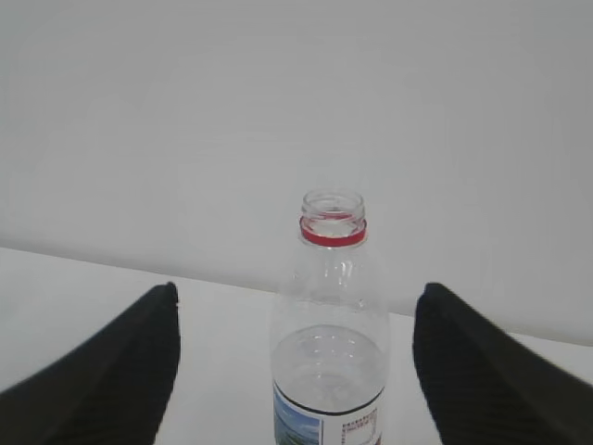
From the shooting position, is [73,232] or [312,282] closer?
[312,282]

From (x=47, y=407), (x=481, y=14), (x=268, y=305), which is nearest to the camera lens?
(x=47, y=407)

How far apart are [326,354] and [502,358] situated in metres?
0.150

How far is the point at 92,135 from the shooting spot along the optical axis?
519 millimetres

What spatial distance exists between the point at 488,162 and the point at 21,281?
537 millimetres

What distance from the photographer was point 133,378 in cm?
8.7

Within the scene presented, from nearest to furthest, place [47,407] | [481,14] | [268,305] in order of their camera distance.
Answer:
1. [47,407]
2. [481,14]
3. [268,305]

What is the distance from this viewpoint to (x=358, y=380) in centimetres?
22.3

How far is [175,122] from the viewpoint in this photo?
0.481m

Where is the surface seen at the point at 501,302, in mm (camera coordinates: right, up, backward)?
(205, -98, -462)

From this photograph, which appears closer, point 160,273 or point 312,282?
point 312,282

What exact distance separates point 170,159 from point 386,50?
0.257 m

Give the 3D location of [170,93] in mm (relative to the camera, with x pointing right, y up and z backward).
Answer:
(-132, 116, -468)

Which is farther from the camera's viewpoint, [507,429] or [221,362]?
[221,362]

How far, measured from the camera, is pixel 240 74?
439 millimetres

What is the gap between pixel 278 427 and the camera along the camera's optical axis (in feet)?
0.821

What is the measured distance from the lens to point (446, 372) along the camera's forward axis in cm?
9.7

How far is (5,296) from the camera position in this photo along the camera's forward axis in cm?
52.3

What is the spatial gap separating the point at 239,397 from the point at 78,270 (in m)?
0.300

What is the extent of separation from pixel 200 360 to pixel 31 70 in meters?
0.365

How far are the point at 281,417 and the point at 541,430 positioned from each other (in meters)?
0.199

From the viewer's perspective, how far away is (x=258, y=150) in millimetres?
467

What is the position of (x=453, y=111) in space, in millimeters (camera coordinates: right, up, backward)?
(135, 82, -399)
